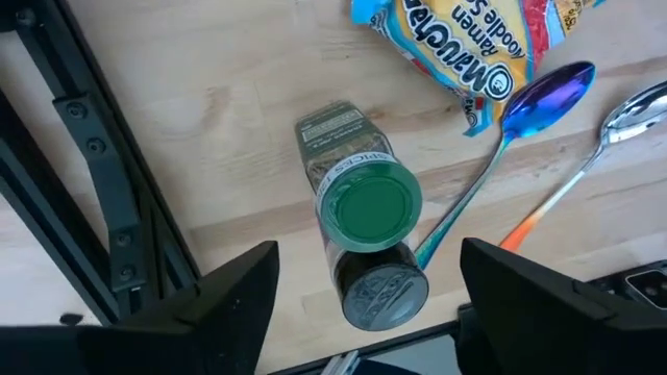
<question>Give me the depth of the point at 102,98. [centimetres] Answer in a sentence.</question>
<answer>The point at 102,98 appears at a camera distance of 18.6 cm.</answer>
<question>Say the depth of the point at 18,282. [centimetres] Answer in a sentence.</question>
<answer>The camera is separated from the point at 18,282 by 24.1 cm.</answer>
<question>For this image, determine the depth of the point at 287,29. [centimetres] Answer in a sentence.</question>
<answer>The z-distance from the camera to the point at 287,29 is 20.2 cm.</answer>
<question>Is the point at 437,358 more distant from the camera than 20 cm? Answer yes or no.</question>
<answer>Yes</answer>
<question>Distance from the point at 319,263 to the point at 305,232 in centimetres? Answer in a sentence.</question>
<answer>The Euclidean distance from the point at 305,232 to the point at 319,263 measures 3.3 cm.</answer>
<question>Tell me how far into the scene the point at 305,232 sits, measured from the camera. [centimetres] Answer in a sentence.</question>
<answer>In this image, the depth of the point at 305,232 is roughly 26.9 cm.</answer>
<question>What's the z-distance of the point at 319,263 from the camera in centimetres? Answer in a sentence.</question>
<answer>In camera coordinates, the point at 319,263 has a depth of 28.5 cm.</answer>
